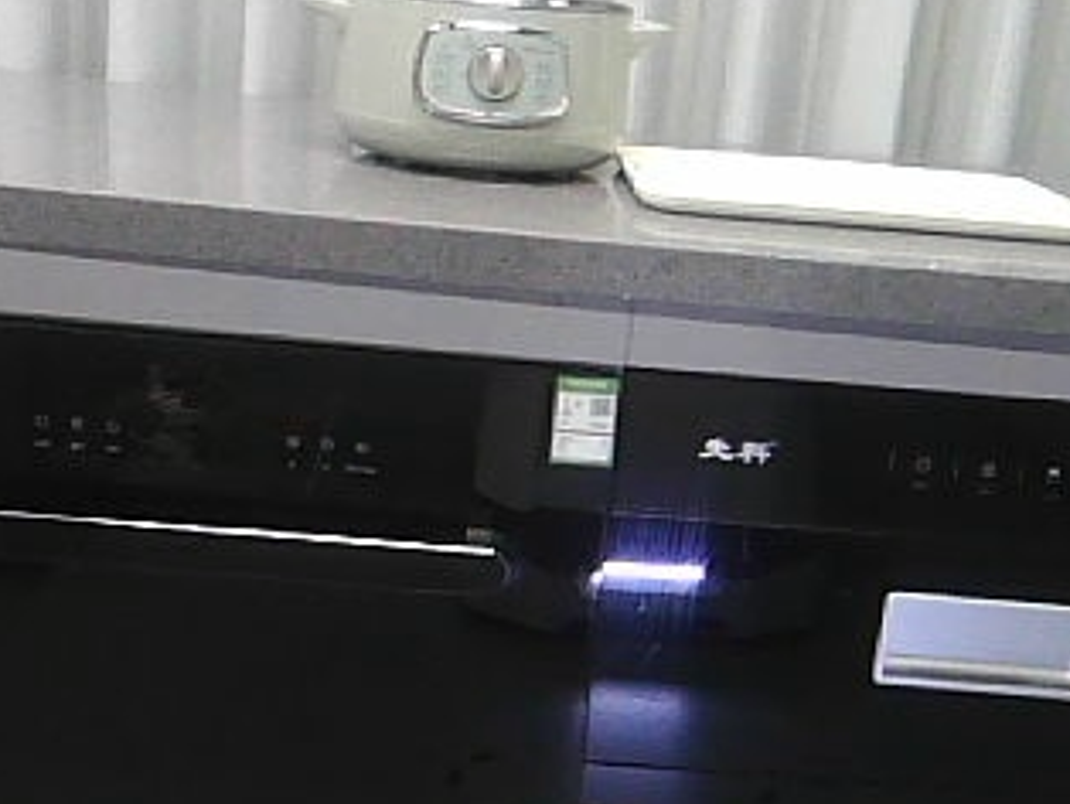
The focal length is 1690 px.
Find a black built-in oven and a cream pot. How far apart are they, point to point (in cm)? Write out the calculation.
Black built-in oven: pixel (976, 689), depth ≈ 125.7 cm
Cream pot: pixel (461, 76), depth ≈ 126.8 cm
Difference in the image plane ≈ 59.7 cm
Depth difference = 126.8 - 125.7 = 1.1 cm
Total distance = √(difference in the image plane² + depth difference²) = √(59.7² + 1.1²) = 59.7 cm
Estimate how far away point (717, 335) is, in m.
1.158
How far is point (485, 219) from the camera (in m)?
1.160
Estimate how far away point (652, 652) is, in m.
1.241
